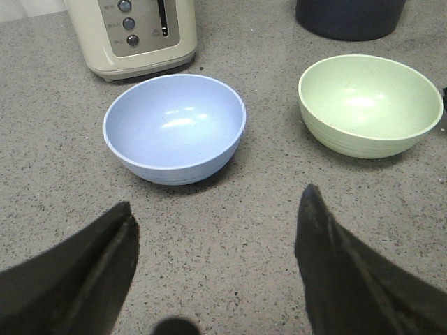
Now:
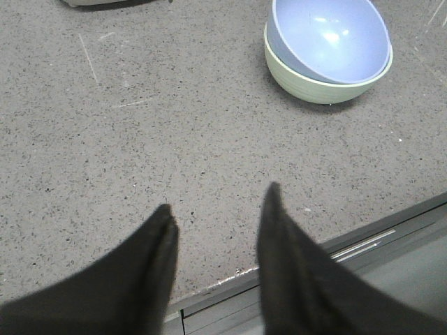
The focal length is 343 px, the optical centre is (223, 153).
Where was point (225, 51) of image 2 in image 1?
[259, 112]
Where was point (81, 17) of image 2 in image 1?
[116, 90]
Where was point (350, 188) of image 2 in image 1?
[419, 255]
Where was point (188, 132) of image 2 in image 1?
[226, 199]
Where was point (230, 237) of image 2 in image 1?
[283, 323]
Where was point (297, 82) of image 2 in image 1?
[341, 138]
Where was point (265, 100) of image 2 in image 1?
[305, 159]
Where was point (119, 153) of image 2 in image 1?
[153, 225]
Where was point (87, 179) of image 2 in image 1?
hidden
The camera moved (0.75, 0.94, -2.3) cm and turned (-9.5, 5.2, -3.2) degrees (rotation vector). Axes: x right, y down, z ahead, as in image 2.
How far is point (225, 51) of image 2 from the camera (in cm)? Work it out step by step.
Match in image 1: (259, 112)
Lens distortion: small
With the camera's turn undone = (259, 112) rotated by (9.5, -5.2, 3.2) degrees = (232, 54)
Disparity in x = 232 − 225 = 7 px, too small to triangulate
Depth ≈ 41.9 cm
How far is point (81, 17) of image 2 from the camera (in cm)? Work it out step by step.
Match in image 1: (116, 90)
Lens distortion: small
With the camera's turn undone = (116, 90) rotated by (9.5, -5.2, 3.2) degrees = (80, 18)
Disparity in x = 80 − 81 = -1 px, too small to triangulate
Depth ≈ 43.4 cm
